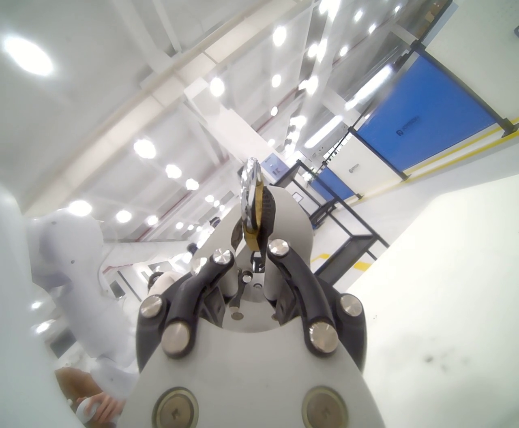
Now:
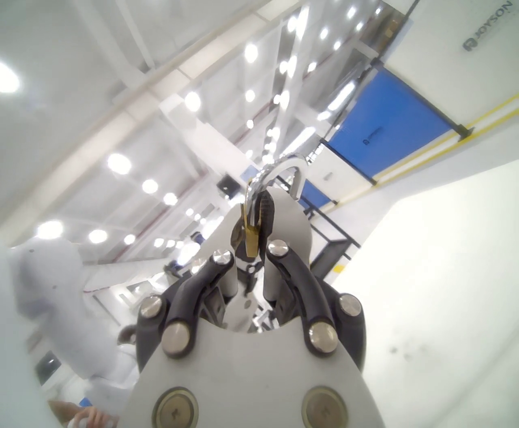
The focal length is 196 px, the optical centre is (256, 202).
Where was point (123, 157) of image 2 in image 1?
[149, 143]
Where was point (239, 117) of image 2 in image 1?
[263, 103]
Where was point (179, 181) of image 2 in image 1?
[201, 167]
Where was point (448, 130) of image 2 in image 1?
[492, 124]
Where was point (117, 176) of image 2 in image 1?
[142, 159]
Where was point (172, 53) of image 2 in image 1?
[199, 36]
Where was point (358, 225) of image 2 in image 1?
[384, 222]
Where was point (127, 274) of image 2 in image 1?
[149, 254]
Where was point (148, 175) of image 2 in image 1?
[171, 160]
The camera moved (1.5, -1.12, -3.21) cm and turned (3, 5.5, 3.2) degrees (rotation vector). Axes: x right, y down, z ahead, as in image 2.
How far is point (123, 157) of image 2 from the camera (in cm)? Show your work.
In image 1: (149, 143)
Lens distortion: small
Corrected for the turn = (149, 143) rotated by (-3, -5.5, -3.2) degrees = (122, 158)
Parallax in x = 122 - 123 = -1 px, too small to triangulate
Depth ~ 381.4 cm
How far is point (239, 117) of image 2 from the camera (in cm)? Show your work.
In image 1: (263, 103)
Lens distortion: small
Corrected for the turn = (263, 103) rotated by (-3, -5.5, -3.2) degrees = (239, 116)
Parallax in y = 116 - 117 = -1 px, too small to triangulate
Depth ~ 547.9 cm
